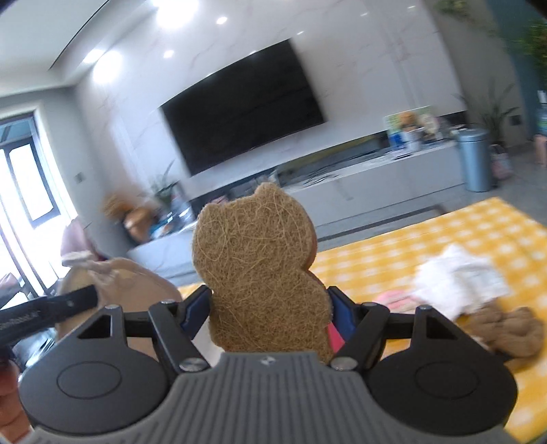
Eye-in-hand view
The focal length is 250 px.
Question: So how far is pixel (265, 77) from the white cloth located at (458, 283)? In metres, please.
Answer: 1.75 metres

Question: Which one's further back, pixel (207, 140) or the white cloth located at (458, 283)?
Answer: pixel (207, 140)

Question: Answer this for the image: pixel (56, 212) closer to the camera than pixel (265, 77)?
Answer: no

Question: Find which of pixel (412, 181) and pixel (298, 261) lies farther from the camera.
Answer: pixel (412, 181)

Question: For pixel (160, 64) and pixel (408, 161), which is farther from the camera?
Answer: pixel (160, 64)

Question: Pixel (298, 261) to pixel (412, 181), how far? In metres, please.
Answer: 1.74 metres

